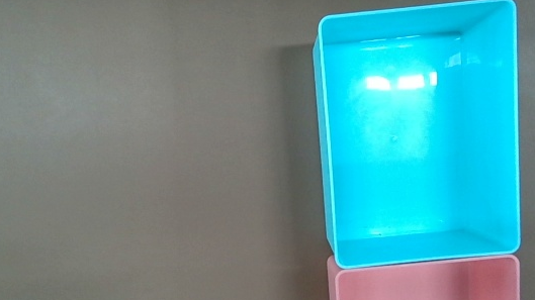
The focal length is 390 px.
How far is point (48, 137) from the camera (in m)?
0.598
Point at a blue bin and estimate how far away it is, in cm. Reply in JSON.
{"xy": [416, 83], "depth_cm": 58.4}
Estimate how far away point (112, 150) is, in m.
0.599
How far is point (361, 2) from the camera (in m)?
0.571
